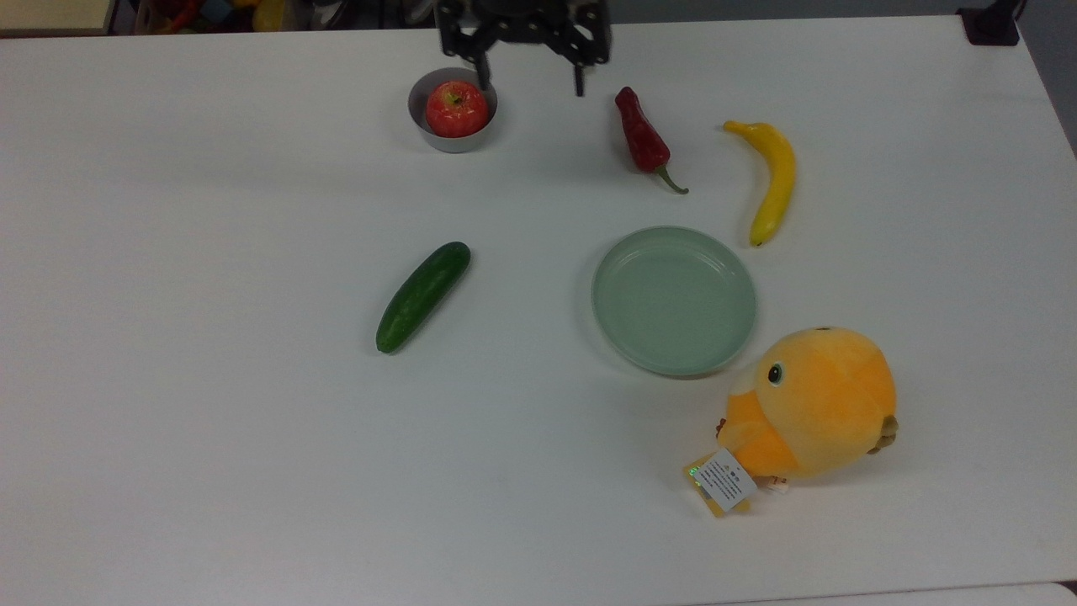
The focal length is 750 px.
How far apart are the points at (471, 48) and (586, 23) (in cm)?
11.0
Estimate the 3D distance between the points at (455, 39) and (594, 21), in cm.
12.8
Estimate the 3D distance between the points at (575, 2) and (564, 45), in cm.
3.7
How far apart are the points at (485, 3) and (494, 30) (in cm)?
4.1
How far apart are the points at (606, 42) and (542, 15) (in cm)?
6.8
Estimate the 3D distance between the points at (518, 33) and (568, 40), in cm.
4.3
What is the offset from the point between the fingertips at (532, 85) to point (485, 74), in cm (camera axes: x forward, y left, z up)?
-0.1, 4.4, 1.0
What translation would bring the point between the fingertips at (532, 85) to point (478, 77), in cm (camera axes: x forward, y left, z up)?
-1.2, 5.0, 0.4
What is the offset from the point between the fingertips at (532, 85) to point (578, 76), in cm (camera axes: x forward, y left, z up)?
-3.6, -4.2, -0.2
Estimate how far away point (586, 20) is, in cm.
62.2
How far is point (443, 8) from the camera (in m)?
0.635
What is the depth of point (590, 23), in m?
0.623
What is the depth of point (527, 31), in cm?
64.5
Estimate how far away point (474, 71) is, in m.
0.704
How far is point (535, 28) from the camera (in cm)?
62.9
